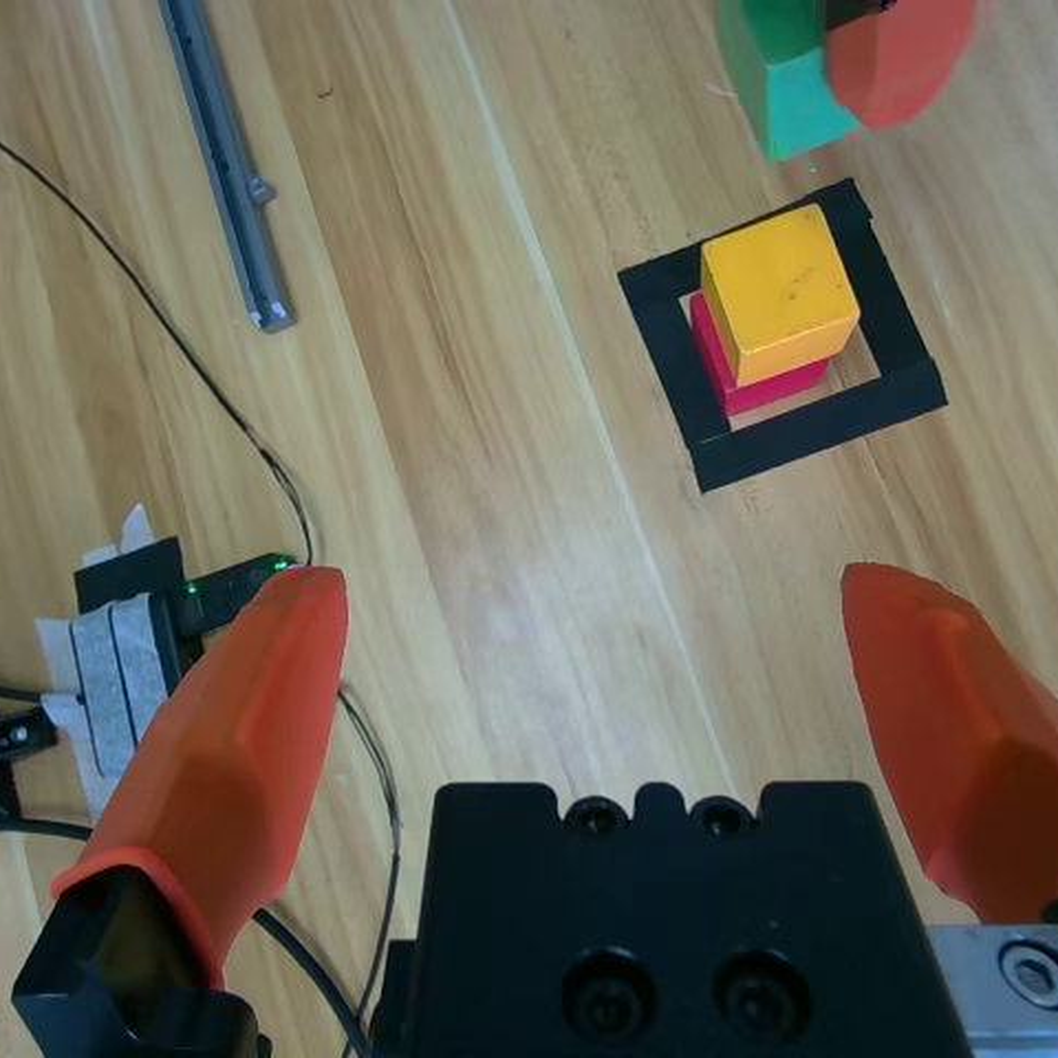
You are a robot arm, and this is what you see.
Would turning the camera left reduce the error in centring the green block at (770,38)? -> No
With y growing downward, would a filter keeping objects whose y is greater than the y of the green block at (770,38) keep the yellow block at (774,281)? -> Yes
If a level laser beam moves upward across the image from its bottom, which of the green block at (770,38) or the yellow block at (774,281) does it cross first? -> The yellow block
